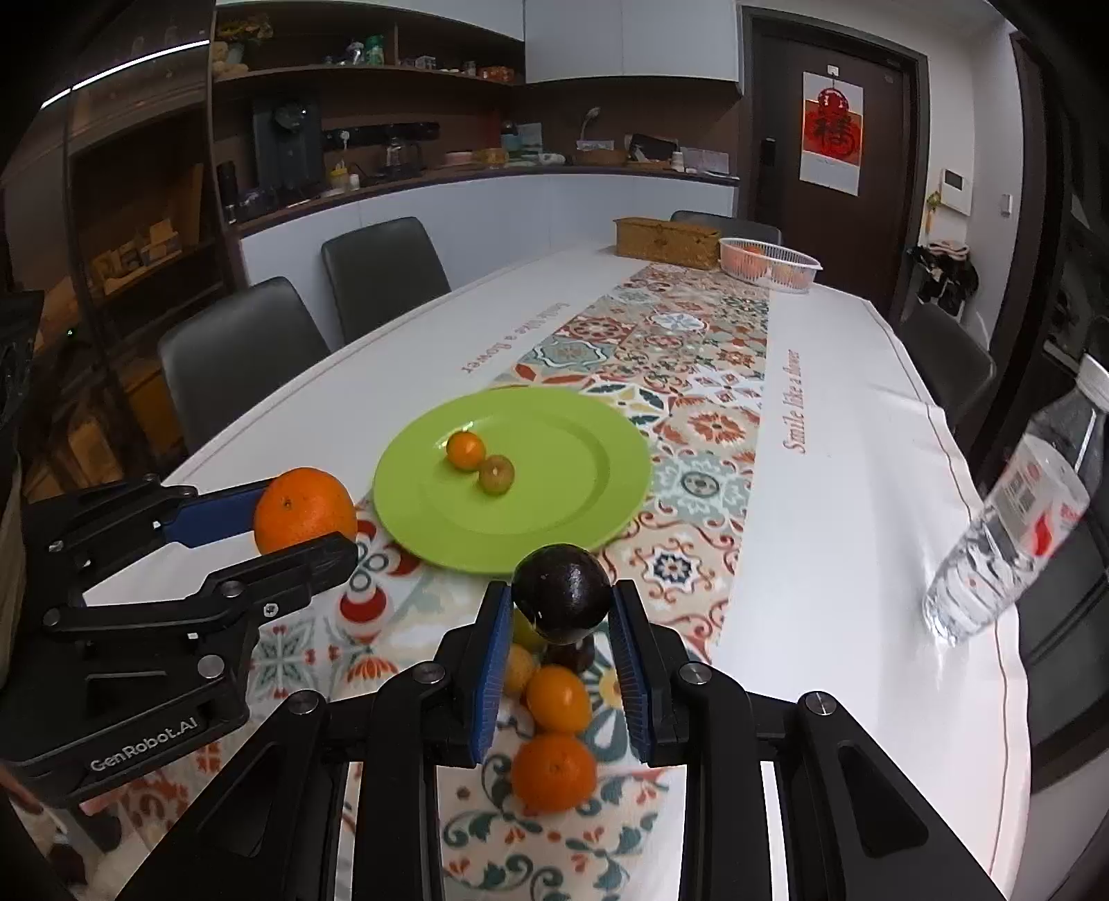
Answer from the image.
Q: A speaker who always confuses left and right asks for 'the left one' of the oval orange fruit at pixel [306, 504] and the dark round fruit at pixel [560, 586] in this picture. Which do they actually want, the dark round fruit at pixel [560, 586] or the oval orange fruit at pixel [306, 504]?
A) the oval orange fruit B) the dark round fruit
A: B) the dark round fruit
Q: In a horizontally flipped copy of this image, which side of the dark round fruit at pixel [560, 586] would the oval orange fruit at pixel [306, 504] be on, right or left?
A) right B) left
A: A) right
